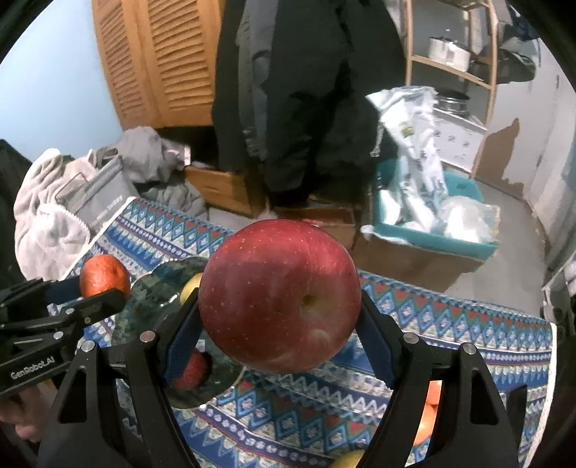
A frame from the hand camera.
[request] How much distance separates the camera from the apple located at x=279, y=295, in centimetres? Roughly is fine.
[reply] 8 cm
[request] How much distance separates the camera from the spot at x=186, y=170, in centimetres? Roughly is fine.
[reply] 88 cm
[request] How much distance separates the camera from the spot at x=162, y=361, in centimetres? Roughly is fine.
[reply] 6 cm
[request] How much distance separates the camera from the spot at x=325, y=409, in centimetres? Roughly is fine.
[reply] 21 cm
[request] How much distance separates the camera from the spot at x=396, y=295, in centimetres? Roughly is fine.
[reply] 30 cm
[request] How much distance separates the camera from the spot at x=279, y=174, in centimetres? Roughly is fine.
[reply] 55 cm
